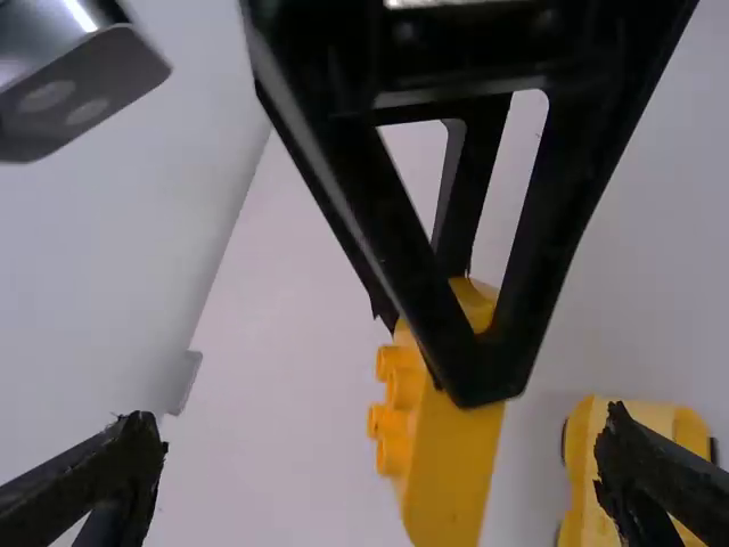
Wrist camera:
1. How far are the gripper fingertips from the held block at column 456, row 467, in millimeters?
19 millimeters
